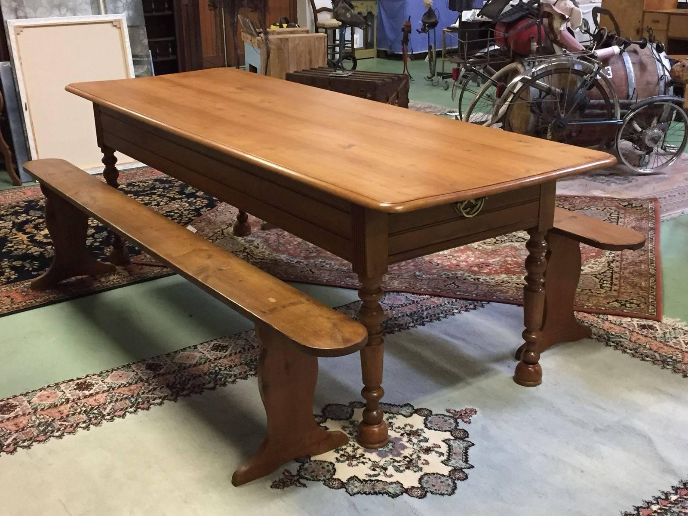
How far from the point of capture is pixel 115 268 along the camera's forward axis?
382 cm

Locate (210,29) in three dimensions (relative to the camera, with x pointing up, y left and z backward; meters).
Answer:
(2.67, 1.57, -8.97)

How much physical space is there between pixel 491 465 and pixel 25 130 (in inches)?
162

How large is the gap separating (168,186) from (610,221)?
2.77 meters

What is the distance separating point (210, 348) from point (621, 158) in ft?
11.2

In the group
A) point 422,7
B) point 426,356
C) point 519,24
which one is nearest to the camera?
point 426,356

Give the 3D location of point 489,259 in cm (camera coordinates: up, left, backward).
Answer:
(-1, -73, -381)

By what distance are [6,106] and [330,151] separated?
11.9 ft

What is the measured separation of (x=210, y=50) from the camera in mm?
9039

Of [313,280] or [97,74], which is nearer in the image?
[313,280]

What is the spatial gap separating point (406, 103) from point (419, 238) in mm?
3821

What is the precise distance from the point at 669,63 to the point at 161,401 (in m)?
4.33

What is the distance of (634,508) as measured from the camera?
6.87 ft

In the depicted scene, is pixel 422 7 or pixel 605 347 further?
pixel 422 7

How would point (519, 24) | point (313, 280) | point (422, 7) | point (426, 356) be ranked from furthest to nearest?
point (422, 7) → point (519, 24) → point (313, 280) → point (426, 356)

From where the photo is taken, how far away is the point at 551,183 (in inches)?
94.1

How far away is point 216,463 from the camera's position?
232 cm

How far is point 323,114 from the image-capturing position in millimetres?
2941

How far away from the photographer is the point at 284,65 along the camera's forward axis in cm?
657

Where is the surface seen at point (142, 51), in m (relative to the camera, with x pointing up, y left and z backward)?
(1.56, 1.52, -5.80)

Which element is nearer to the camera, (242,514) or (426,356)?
(242,514)

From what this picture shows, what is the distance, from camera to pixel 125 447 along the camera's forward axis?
2.40 metres

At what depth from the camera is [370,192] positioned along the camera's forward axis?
197 cm
